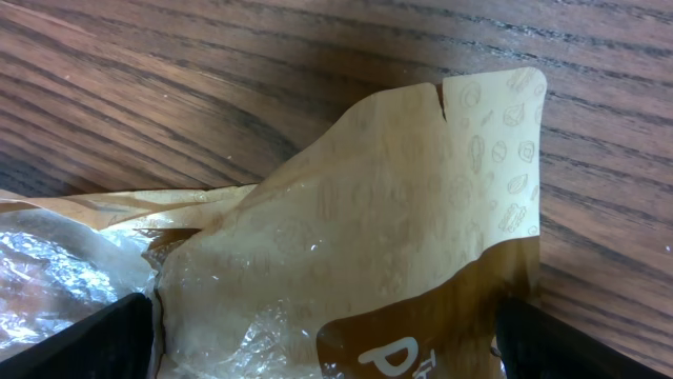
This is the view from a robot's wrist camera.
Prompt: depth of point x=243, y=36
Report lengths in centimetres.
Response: It's about 9.2 centimetres away.

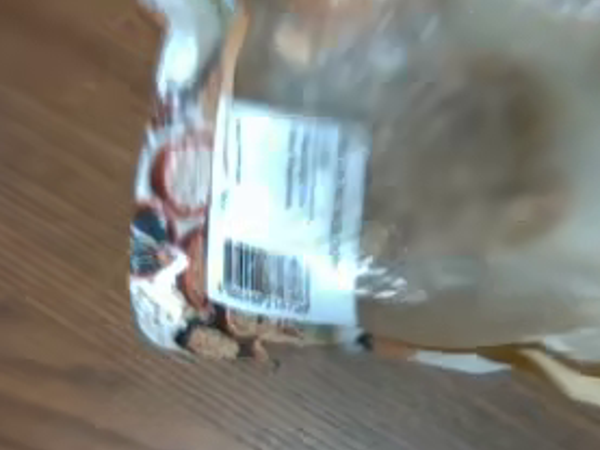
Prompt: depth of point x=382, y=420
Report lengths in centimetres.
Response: It's about 19.6 centimetres away.

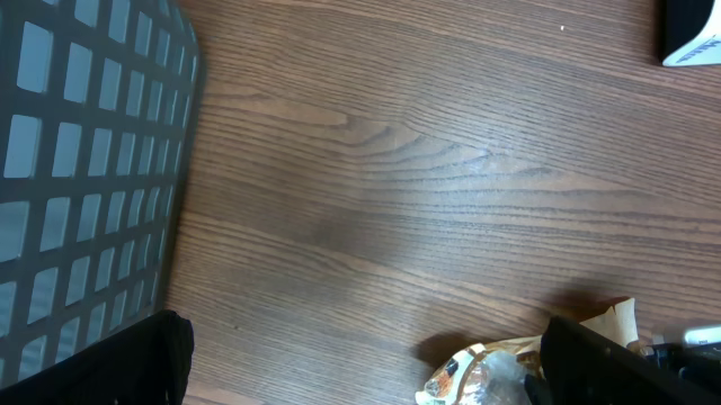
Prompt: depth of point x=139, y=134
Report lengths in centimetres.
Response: It's about 23.6 centimetres away.

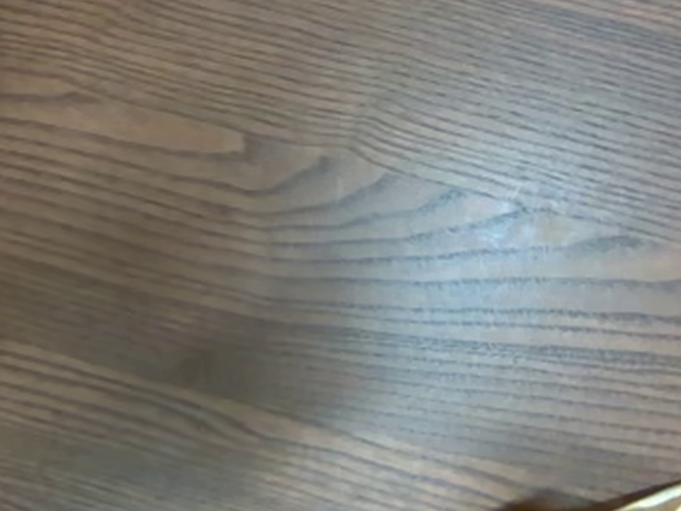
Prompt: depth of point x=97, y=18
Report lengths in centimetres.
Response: It's about 32.8 centimetres away.

